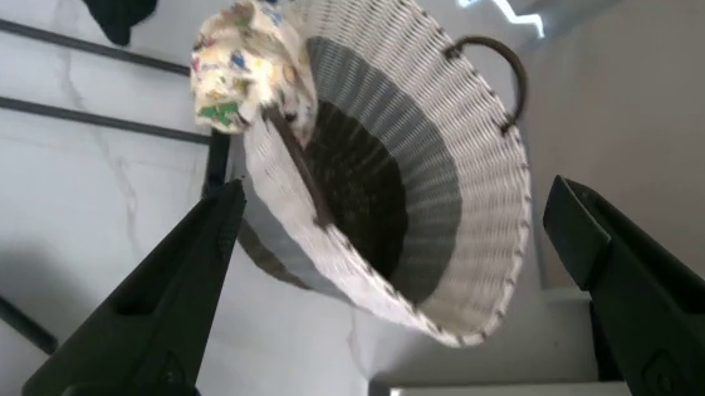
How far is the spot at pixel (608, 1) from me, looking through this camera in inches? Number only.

43.1

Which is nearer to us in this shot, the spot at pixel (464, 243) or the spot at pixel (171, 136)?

spot at pixel (464, 243)

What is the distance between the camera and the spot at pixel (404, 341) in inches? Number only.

36.0

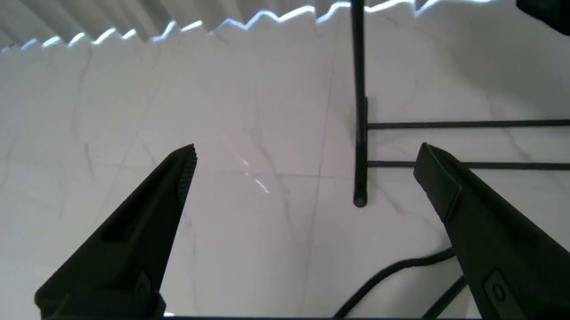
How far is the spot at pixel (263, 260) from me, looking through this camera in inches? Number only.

31.5

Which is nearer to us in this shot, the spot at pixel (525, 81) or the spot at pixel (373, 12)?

spot at pixel (525, 81)

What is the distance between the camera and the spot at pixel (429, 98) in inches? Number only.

37.2

